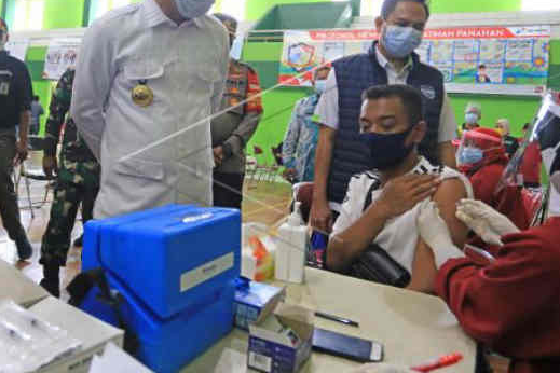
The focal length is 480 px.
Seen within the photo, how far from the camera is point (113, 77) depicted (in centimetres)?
152

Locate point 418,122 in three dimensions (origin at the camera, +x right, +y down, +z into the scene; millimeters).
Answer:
(467, -222, 1675)

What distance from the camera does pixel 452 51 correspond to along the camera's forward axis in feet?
27.5

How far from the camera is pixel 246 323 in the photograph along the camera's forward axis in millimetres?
1006

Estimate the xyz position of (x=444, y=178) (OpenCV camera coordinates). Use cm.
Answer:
(53, -3, 162)

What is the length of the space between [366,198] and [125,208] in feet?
2.69

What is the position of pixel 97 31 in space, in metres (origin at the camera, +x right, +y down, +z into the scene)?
(-0.58, -0.50, 1.45)

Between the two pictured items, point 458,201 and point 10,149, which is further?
point 10,149

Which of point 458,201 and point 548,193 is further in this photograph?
point 548,193

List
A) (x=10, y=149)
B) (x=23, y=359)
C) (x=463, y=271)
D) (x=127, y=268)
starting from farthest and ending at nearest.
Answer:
(x=10, y=149) → (x=463, y=271) → (x=127, y=268) → (x=23, y=359)

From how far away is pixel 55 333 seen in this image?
0.62 metres

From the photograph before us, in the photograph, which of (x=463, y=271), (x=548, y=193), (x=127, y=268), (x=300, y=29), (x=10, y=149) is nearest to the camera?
(x=127, y=268)

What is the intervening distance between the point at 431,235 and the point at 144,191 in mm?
863

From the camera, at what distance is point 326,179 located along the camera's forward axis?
2.12 metres

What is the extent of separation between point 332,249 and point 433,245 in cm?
35

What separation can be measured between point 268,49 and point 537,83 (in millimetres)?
4927

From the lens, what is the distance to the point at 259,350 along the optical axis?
2.84 ft

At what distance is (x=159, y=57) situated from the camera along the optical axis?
148cm

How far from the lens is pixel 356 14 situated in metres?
10.6

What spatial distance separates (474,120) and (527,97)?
196 centimetres

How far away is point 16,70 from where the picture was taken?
3.14 m

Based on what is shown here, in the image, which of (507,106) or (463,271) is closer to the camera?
(463,271)

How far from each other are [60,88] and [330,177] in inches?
61.6
